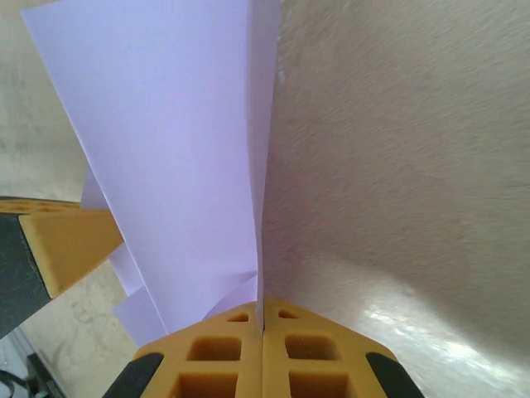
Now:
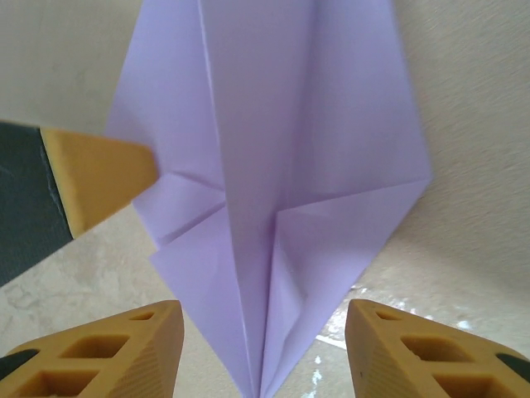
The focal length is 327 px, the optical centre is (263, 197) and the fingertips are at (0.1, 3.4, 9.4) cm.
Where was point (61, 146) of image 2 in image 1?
[36, 228]
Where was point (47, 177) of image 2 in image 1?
[27, 253]
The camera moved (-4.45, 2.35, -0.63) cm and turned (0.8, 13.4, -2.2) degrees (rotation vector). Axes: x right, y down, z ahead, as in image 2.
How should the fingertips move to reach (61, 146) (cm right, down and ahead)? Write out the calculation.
Same point in image 1: (36, 228)
Lens distortion: small
Without the rotation = (36, 228) rotated by (-0.8, -13.4, 2.2) degrees = (-104, 228)
Shift in x = -104 - 61 = -165 px
Pixels from centre = -104 - 263 = -367 px
Depth = (focal length × move right - pixels from centre × move ahead) / shift = (327 × (-4.45) - (-367) × (-0.63)) / (-165) = (-1455.15 - 231.21) / (-165) = -1686.36 / (-165) = 10.2 cm
Right of the camera = (x - centre x) × depth / focal length = (61 - 263) × 10.2 / 327 = -6.3 cm
Down from the camera = (y - centre y) × depth / focal length = (146 - 197) × 10.2 / 327 = -1.6 cm
Offset = (right, down, depth) - fingertips = (-6.3, -1.6, 10.2) - (0.1, 3.4, 9.4) = (-6.4, -5.0, 0.8) cm
Between the fingers? no
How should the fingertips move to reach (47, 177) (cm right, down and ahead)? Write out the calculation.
Same point in image 1: (27, 253)
Lens distortion: small
Without the rotation = (27, 253) rotated by (-0.8, -13.4, 2.2) degrees = (-120, 259)
Shift in x = -120 - 47 = -167 px
Pixels from centre = -120 - 263 = -383 px
Depth = (focal length × move right - pixels from centre × move ahead) / shift = (327 × (-4.45) - (-383) × (-0.63)) / (-167) = (-1455.15 - 241.29) / (-167) = -1696.44 / (-167) = 10.2 cm
Right of the camera = (x - centre x) × depth / focal length = (47 - 263) × 10.2 / 327 = -6.7 cm
Down from the camera = (y - centre y) × depth / focal length = (177 - 197) × 10.2 / 327 = -0.6 cm
Offset = (right, down, depth) - fingertips = (-6.7, -0.6, 10.2) - (0.1, 3.4, 9.4) = (-6.8, -4.0, 0.8) cm
Between the fingers? no
